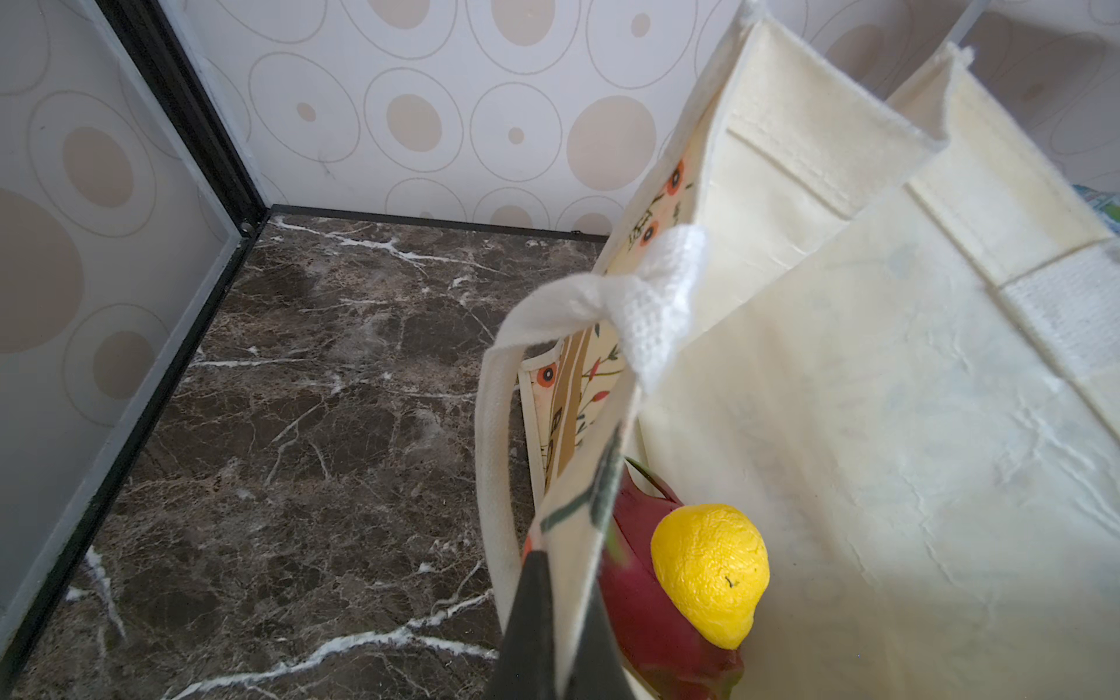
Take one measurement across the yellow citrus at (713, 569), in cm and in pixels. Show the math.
Actual span ≈ 5.4 cm
Opposite edges: (675, 605), (756, 529)
Span in pixels = √((756 − 675)² + (605 − 529)²) = 111 px
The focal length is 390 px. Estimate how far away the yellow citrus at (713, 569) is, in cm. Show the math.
Distance = focal length × actual span / span in pixels = 390 × 5.4 / 111 = 19.0 cm
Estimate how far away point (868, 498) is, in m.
0.211
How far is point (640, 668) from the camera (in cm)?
21.6
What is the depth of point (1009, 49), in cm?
39.7
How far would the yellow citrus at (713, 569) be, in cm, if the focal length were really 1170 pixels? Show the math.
Distance = focal length × actual span / span in pixels = 1170 × 5.4 / 111 = 56.9 cm
